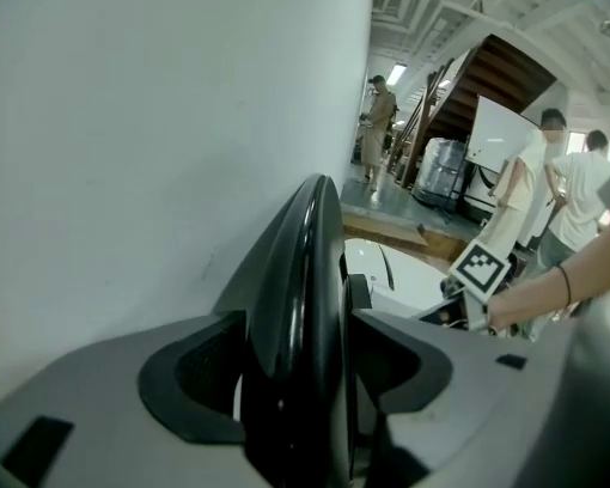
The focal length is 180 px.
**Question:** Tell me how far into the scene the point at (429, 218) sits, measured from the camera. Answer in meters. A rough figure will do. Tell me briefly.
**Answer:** That's 2.0 m.

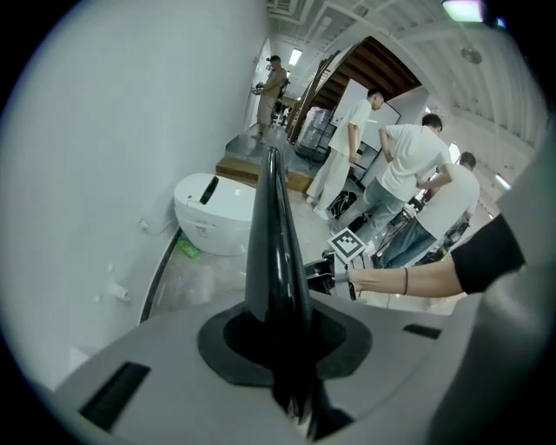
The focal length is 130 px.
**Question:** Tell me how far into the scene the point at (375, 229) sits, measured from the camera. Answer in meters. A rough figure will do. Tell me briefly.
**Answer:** That's 1.2 m.

